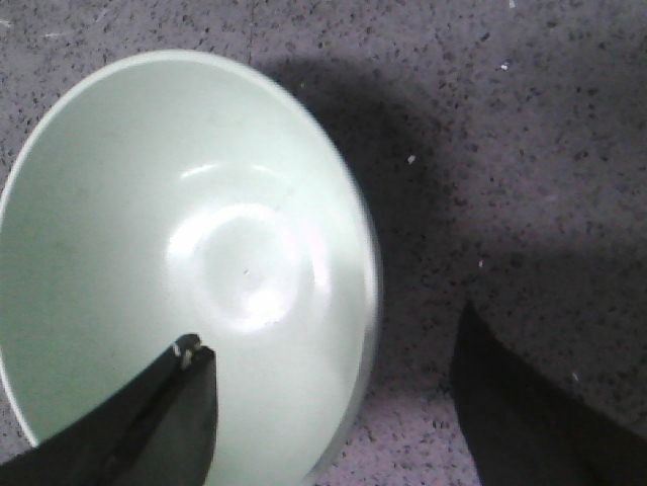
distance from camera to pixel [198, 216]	19 centimetres.
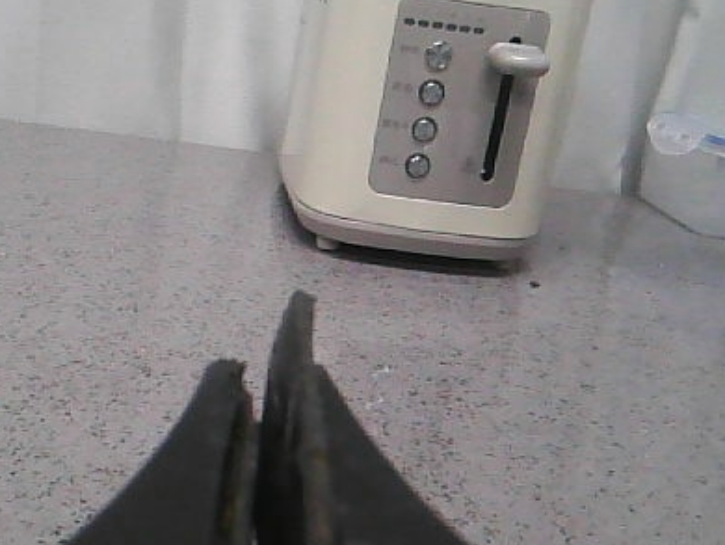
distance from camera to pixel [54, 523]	27 centimetres.
